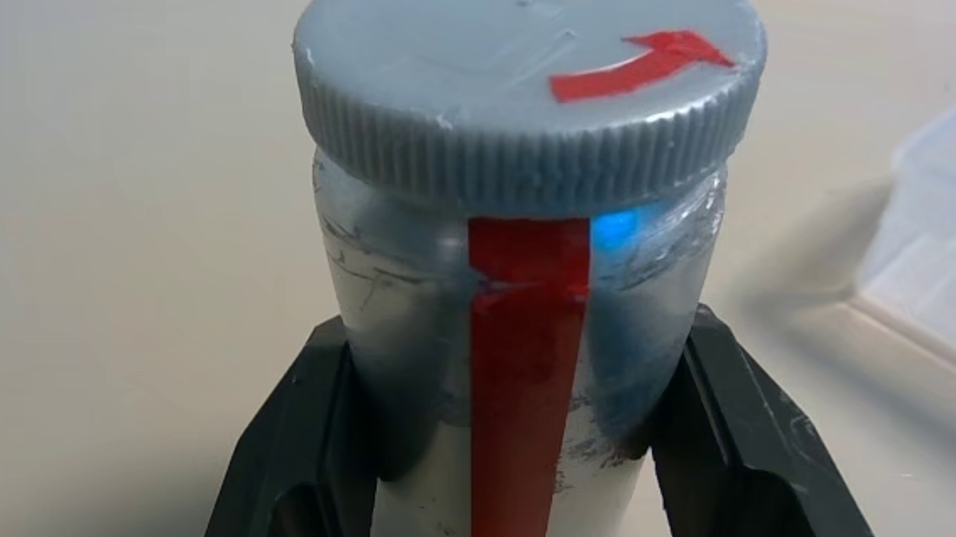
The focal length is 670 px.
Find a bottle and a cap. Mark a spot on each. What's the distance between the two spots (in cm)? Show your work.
Bottle: pixel (527, 107), depth ≈ 6.1 cm
Cap: pixel (509, 76), depth ≈ 6.5 cm
Difference in the image plane ≈ 0.4 cm
Depth difference = 6.5 - 6.1 = 0.4 cm
Total distance = √(difference in the image plane² + depth difference²) = √(0.4² + 0.4²) = 0.6 cm
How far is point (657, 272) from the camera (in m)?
0.073
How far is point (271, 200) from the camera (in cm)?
22.5
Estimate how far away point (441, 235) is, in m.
0.069
